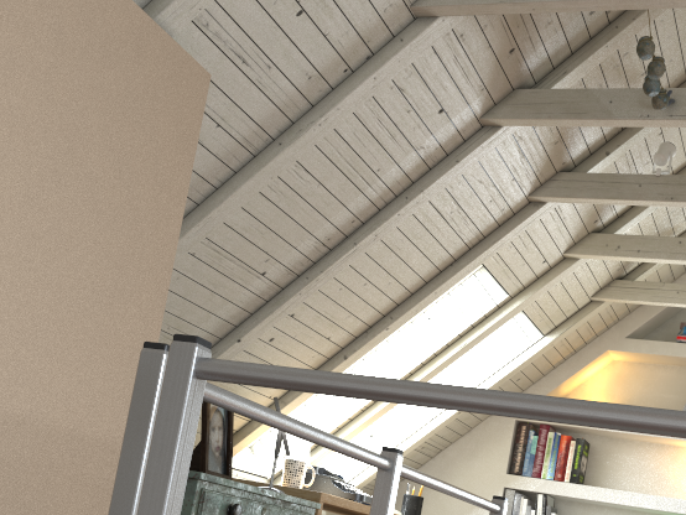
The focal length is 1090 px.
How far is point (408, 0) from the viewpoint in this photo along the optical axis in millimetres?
2610

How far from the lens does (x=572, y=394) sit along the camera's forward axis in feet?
17.6

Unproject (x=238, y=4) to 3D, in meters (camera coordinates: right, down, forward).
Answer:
(-0.21, -0.50, 2.33)

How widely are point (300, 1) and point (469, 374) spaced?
9.01 ft

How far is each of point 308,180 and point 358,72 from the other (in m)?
0.36

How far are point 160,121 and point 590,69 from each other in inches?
58.2

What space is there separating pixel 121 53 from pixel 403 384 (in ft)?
4.04

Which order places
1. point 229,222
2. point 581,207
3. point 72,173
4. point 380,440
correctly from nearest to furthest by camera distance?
point 72,173 < point 229,222 < point 581,207 < point 380,440

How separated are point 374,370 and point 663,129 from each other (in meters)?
1.39

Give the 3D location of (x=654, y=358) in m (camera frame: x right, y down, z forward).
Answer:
(1.47, 0.48, 5.16)

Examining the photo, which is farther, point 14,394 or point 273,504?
point 273,504

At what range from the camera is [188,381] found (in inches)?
43.3

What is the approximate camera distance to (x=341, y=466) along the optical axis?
4967mm

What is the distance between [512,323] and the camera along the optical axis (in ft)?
16.0

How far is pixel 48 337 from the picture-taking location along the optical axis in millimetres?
1886

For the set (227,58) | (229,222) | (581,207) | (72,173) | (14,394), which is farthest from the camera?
(581,207)

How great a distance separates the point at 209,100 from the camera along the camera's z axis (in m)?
2.50

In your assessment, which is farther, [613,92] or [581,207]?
[581,207]

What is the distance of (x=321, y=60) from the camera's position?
260cm

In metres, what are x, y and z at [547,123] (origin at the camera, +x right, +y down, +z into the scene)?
(0.56, -0.36, 3.10)

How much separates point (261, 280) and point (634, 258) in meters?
1.60

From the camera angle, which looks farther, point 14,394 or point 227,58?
point 227,58

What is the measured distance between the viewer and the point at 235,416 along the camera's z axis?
378 cm
